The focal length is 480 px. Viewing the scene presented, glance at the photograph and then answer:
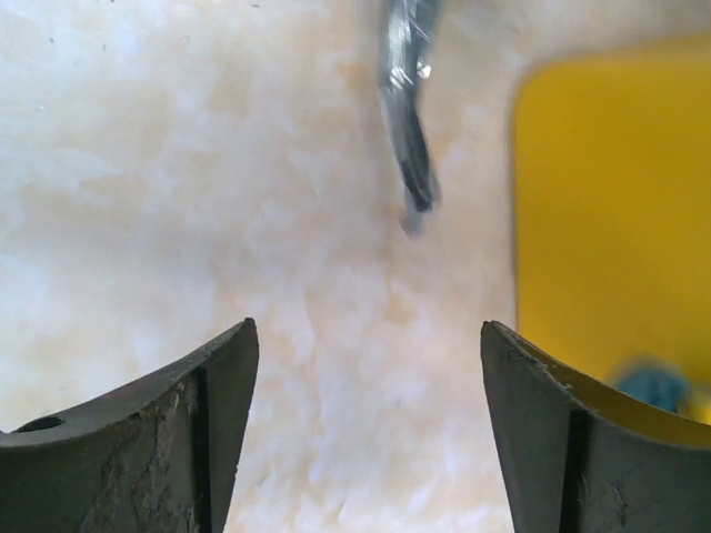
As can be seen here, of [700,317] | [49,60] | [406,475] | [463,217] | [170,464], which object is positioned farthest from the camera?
[406,475]

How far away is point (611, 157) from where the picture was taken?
160mm

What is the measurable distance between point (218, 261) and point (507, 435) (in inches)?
5.32

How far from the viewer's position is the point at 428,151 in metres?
0.211

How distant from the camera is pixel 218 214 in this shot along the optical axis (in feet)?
0.641

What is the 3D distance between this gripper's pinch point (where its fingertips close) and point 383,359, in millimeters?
105

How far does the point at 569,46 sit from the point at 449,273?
118mm

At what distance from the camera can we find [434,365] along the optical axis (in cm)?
26.3

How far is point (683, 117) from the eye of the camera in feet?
0.435

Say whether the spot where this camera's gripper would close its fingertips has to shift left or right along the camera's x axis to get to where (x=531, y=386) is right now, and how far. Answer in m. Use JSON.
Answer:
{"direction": "right", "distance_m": 0.033}

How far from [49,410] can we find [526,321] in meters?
0.228

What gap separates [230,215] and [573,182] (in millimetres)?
137

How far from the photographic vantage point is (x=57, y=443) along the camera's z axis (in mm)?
63

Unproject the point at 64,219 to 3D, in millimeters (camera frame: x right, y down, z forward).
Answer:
(-106, -17, 180)

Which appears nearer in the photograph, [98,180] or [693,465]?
[693,465]

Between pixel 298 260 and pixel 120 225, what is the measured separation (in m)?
0.071

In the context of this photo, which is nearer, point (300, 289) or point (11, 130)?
point (11, 130)

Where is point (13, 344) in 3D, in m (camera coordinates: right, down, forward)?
(-0.132, 0.030, 0.192)

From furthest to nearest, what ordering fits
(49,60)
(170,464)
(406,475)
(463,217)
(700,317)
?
(406,475) → (463,217) → (49,60) → (700,317) → (170,464)

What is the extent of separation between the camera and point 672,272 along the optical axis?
0.479 feet

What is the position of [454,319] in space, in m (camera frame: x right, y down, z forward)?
(0.053, 0.028, 0.254)

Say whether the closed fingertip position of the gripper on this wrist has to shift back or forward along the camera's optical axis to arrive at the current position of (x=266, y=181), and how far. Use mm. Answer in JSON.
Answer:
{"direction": "forward", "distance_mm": 47}

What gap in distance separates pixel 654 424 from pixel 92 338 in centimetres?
20.0

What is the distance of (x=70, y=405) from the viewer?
20.9cm

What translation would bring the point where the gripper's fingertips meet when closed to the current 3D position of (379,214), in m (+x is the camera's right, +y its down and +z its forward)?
(0.007, -0.045, 0.068)

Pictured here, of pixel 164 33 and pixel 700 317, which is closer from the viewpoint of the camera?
pixel 700 317

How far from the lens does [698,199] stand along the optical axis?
131mm
